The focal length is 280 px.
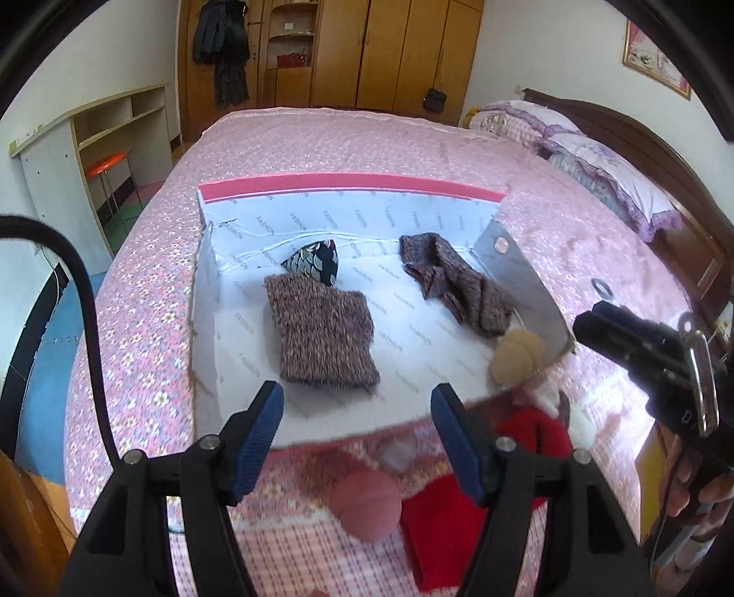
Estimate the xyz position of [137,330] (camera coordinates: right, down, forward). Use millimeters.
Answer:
(-175, 14, 177)

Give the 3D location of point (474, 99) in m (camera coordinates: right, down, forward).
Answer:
(1.173, -2.097, 2.002)

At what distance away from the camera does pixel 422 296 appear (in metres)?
0.243

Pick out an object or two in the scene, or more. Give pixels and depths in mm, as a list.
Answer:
- dark patterned pouch (313, 264): 208 mm
- pink ball (364, 504): 117 mm
- white box (207, 293): 176 mm

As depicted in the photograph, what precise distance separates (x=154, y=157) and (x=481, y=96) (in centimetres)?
282.0

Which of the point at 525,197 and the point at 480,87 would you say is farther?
the point at 480,87

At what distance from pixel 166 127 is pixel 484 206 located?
2.008 meters

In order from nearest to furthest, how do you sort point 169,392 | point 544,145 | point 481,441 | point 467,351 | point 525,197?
point 481,441
point 169,392
point 467,351
point 525,197
point 544,145

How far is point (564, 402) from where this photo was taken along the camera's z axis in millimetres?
173

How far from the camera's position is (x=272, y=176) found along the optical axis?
0.556ft

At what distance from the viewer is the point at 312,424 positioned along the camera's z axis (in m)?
0.165

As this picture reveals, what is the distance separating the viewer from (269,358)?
18.7cm

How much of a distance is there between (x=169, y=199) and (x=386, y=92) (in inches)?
100.46

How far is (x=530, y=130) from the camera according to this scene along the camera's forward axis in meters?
0.998

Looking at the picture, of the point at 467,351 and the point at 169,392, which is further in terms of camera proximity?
the point at 467,351

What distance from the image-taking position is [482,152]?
0.802 meters

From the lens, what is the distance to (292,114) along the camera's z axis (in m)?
0.803

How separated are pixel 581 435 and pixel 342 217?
0.278 meters
